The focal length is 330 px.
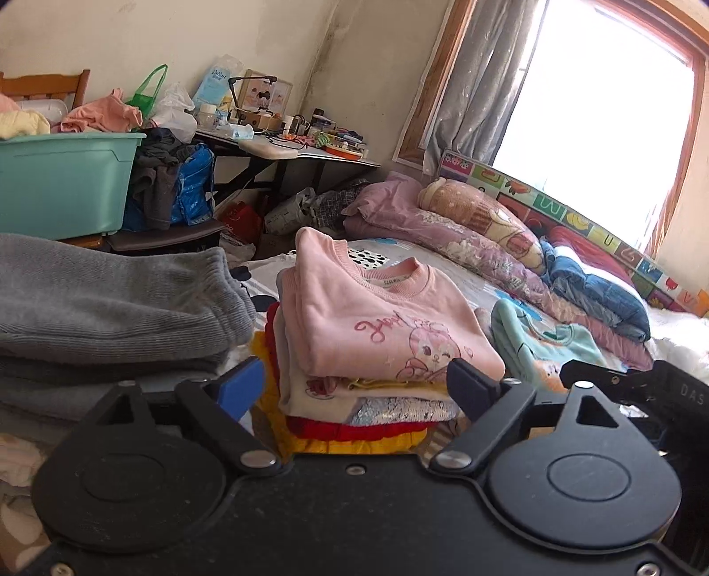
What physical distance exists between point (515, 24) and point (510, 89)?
0.394 metres

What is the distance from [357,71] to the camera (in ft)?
5.622

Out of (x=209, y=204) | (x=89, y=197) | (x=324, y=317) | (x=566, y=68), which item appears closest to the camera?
(x=324, y=317)

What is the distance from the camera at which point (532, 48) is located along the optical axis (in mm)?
1218

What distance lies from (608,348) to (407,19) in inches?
79.55

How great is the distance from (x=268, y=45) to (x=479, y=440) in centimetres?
193.8

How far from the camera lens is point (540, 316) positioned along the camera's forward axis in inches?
41.63

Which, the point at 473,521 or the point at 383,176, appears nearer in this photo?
the point at 473,521

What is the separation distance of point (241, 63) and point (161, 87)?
1.844ft

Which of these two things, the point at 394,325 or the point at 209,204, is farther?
the point at 209,204

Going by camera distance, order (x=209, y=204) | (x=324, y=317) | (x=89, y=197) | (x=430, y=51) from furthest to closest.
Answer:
(x=430, y=51)
(x=209, y=204)
(x=89, y=197)
(x=324, y=317)

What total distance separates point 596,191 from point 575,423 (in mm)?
1893

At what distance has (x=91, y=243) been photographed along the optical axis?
0.676m

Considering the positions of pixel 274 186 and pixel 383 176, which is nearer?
pixel 383 176

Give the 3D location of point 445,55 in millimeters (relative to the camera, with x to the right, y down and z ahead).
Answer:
(488, -1267, 1446)

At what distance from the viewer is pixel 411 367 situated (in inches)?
9.75

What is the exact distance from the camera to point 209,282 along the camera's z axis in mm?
198

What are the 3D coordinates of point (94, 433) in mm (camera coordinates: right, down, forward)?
(-62, 35, 54)

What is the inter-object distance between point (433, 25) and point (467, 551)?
2133mm

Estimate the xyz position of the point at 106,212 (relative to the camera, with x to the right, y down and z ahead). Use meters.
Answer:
(-0.688, -0.201, 0.699)

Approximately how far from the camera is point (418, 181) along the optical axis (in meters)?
1.561

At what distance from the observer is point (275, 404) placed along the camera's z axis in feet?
1.120

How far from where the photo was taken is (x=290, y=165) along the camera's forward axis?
201.5 cm
